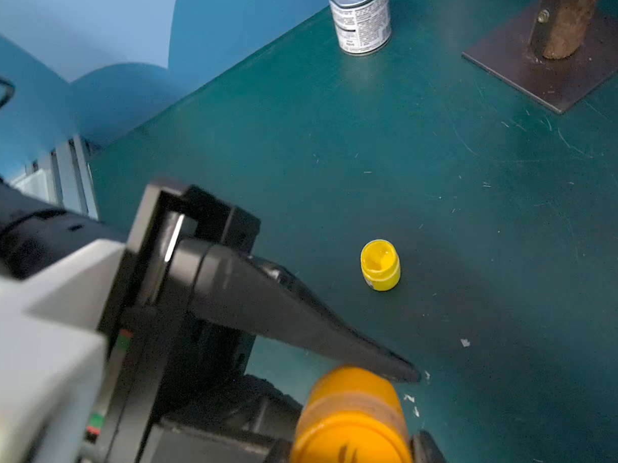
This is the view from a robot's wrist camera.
[INFO] the small yellow paint jar @ column 379, row 254 real width: 3.2 cm
